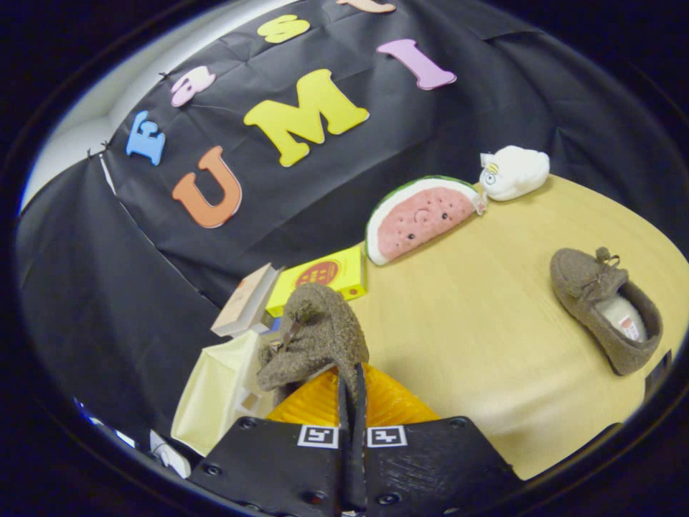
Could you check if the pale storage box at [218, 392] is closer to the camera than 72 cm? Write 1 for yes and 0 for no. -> 1
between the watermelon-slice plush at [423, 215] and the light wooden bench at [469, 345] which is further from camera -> the watermelon-slice plush
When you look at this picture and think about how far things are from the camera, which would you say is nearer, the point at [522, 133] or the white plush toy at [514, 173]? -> the white plush toy at [514, 173]
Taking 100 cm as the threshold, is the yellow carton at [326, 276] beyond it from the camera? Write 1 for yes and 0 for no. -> 0
